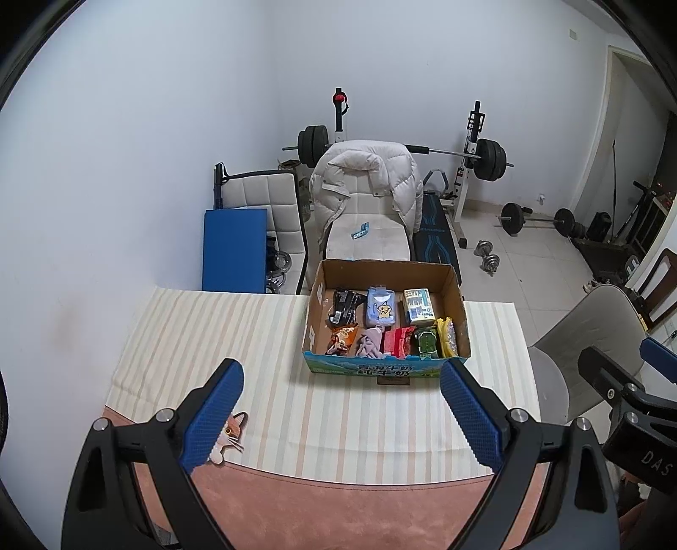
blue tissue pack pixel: <382, 311>
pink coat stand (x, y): no pink coat stand visible
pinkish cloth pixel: <369, 343>
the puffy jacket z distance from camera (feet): 4.7
